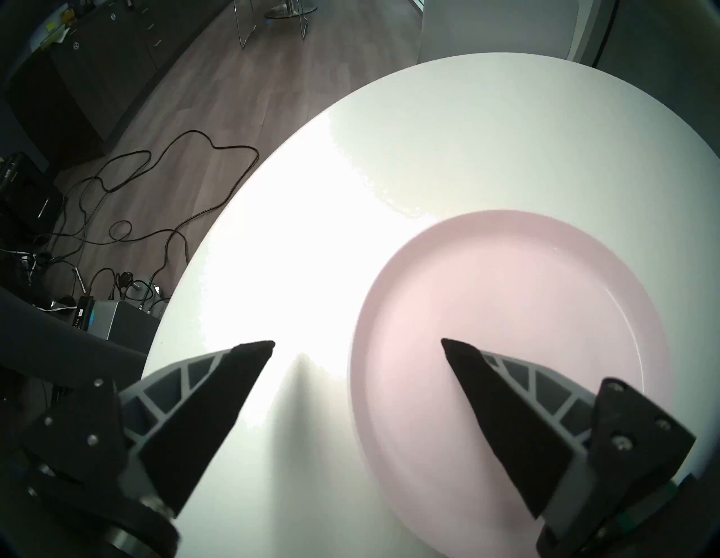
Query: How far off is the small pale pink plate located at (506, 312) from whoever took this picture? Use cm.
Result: 15.4 centimetres
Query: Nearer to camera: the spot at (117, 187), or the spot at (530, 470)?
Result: the spot at (530, 470)
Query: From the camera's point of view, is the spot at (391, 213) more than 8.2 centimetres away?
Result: yes
